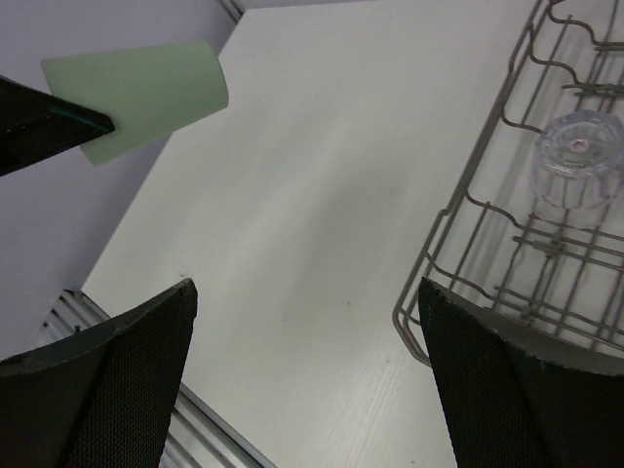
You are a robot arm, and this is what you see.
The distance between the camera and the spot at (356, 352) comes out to 44.3 cm.
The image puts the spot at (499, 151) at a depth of 45.0 cm.
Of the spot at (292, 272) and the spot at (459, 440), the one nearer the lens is the spot at (459, 440).
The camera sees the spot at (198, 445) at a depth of 49.4 cm.
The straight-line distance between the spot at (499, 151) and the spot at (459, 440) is 41.9 cm.
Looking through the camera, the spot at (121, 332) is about 9.4 cm away.
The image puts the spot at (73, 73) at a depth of 28.0 cm.
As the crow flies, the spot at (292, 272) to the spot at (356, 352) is 14.2 cm.
